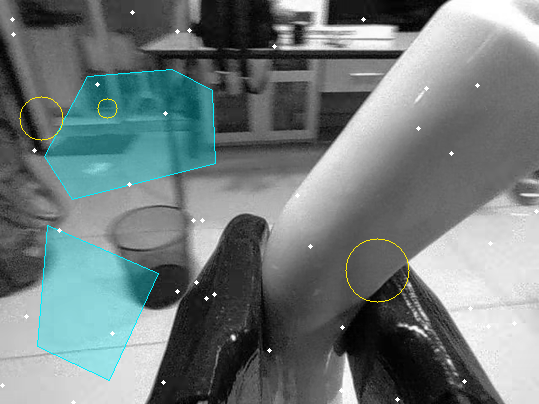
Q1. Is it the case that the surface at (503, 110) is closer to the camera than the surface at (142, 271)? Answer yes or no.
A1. yes

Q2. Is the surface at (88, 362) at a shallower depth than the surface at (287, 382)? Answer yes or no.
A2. no

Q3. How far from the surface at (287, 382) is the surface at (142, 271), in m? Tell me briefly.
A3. Estimated: 0.968 m.

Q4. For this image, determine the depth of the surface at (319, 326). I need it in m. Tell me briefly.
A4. Estimated at 0.067 m.

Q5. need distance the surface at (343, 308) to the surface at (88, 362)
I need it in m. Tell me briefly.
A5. 1.044 m

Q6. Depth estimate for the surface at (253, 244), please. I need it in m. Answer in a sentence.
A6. Its depth is about 0.069 m.

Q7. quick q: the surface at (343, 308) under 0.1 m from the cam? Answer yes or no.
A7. yes

